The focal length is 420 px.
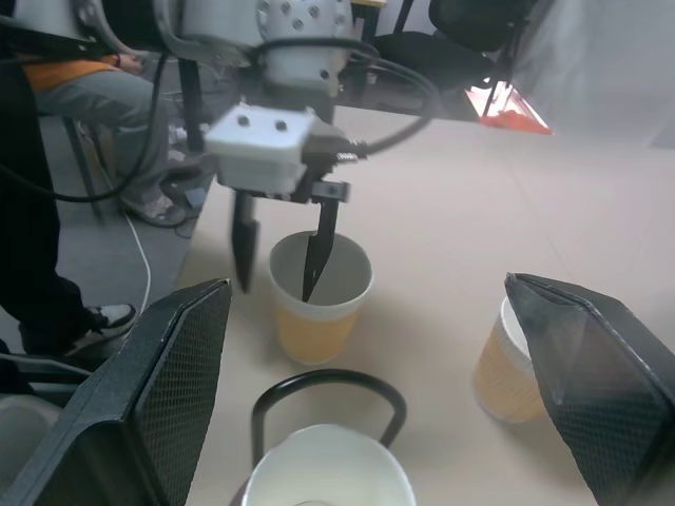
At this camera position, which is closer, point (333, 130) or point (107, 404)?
point (107, 404)

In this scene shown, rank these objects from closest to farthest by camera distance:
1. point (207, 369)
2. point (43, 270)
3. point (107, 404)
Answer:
point (107, 404) → point (207, 369) → point (43, 270)

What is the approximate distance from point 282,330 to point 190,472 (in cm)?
23.4

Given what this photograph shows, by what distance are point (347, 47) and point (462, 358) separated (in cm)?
25.4

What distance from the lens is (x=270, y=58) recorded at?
23.4 cm

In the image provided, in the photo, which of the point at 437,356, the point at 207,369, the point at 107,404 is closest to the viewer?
the point at 107,404

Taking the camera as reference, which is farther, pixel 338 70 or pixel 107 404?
pixel 338 70

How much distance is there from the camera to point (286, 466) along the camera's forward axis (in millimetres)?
182

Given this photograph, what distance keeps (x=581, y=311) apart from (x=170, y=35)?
0.25 metres

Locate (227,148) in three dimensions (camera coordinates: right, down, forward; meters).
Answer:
(-0.046, -0.046, 0.184)

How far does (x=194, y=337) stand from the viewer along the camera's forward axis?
7.7cm

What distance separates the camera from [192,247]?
1.283ft

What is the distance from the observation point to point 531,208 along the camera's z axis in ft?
1.76

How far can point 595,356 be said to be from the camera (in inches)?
2.75

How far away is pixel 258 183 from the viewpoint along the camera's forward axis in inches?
7.72

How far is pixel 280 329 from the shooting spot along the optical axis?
308 millimetres

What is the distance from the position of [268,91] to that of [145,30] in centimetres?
8.2

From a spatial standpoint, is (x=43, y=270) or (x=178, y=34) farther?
(x=43, y=270)

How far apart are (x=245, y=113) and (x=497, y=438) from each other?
0.909 feet

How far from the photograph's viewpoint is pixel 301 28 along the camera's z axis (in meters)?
0.23

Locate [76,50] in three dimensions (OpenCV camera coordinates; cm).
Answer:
(-15.5, -12.3, 25.0)

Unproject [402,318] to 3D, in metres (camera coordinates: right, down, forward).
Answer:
(0.062, 0.058, 0.367)

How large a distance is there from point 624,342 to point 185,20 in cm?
25.2
